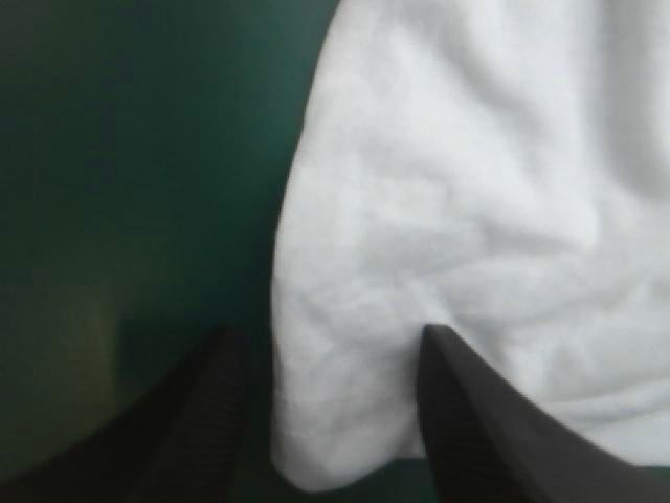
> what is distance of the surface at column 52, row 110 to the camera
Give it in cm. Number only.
12
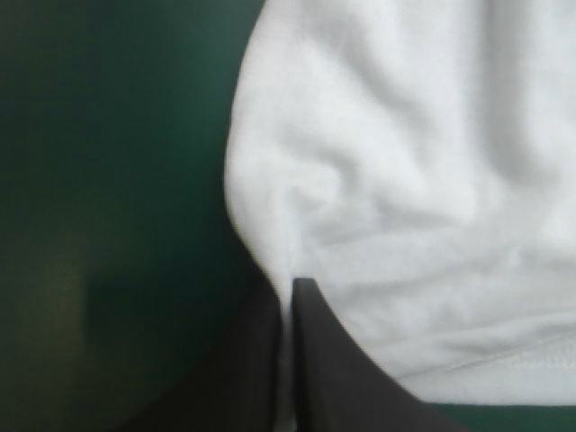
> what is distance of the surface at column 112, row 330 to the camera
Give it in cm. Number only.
12
